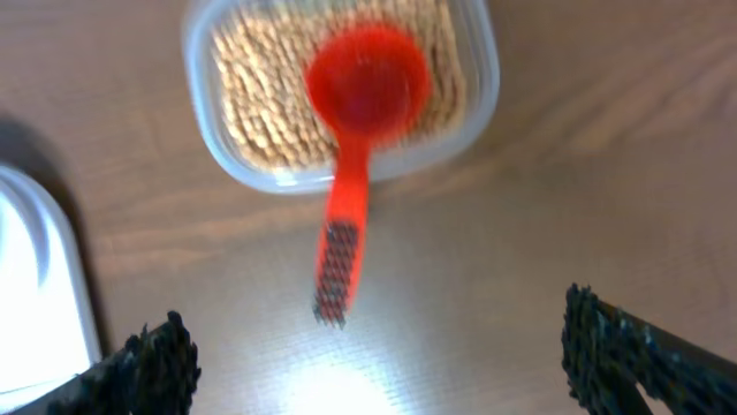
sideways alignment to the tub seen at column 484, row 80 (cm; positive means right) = 6
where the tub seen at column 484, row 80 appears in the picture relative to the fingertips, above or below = above
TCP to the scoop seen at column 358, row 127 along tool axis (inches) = 5
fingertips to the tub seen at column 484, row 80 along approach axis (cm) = 13
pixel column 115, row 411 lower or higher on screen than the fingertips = lower
